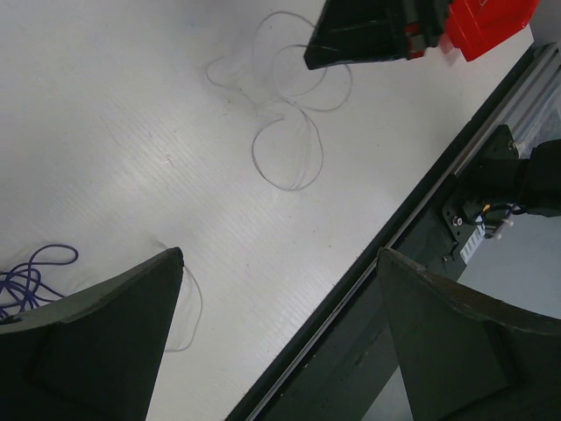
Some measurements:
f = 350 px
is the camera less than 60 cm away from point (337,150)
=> yes
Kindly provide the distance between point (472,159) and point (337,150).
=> 244 mm
